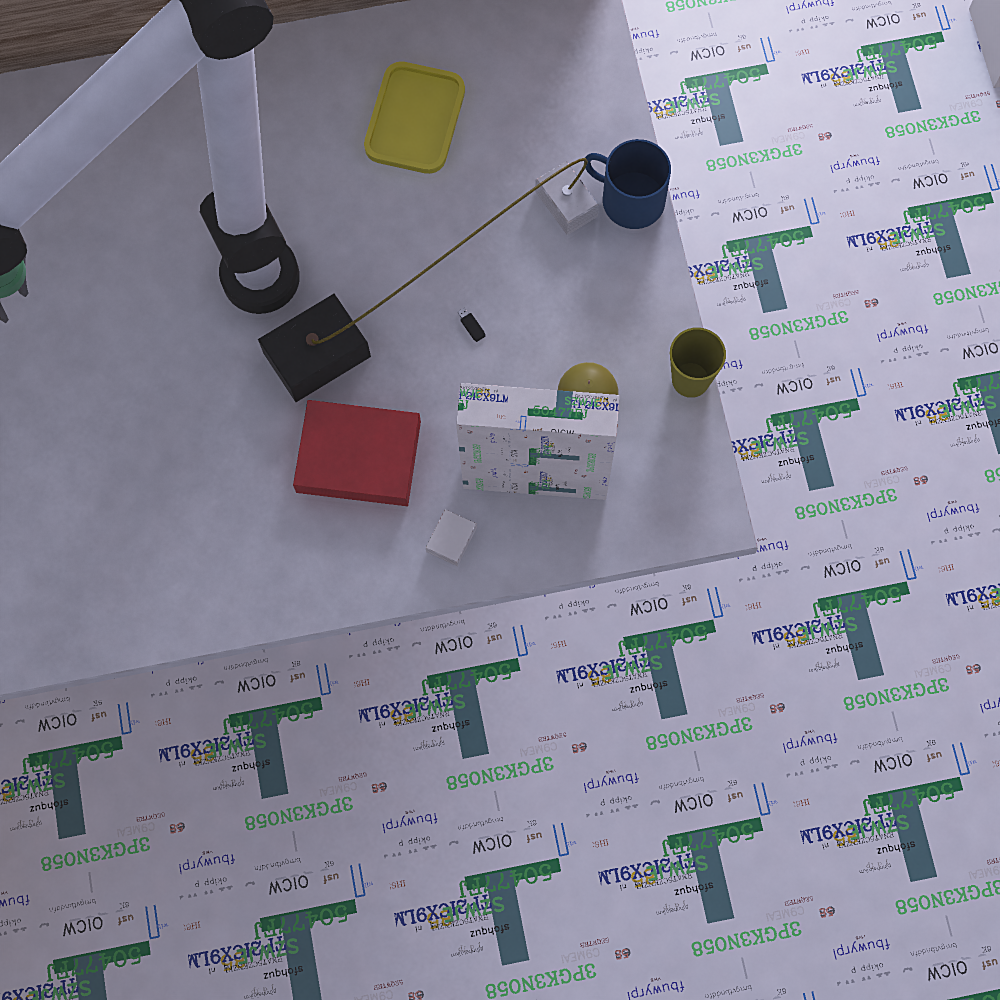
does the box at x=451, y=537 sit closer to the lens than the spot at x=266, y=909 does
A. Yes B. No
A. Yes
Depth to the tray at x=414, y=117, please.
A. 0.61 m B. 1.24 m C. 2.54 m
C. 2.54 m
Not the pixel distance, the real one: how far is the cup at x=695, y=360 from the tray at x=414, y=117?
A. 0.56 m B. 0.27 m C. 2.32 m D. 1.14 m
A. 0.56 m
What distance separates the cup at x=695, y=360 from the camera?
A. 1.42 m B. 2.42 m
B. 2.42 m
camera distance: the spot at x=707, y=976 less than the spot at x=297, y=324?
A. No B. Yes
A. No
